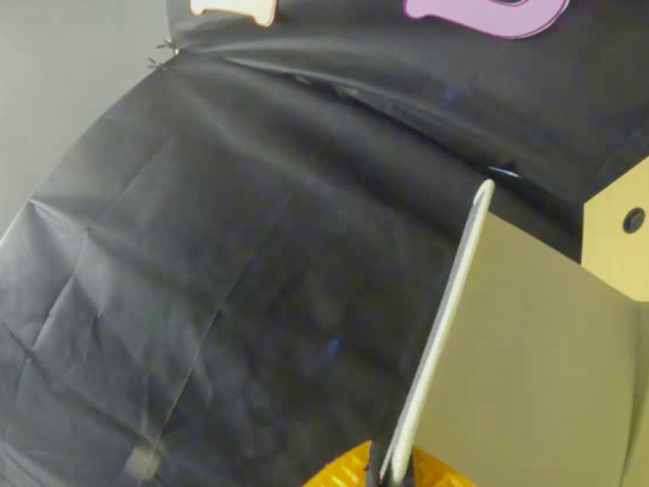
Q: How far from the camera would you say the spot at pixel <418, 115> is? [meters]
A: ~0.857m
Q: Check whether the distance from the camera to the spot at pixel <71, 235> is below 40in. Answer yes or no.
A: yes
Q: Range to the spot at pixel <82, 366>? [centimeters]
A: ~64.9cm
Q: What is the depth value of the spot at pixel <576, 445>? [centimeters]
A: ~14.9cm
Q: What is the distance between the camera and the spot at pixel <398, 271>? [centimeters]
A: ~73.4cm
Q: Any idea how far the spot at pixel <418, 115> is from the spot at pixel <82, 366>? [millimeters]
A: ~993mm
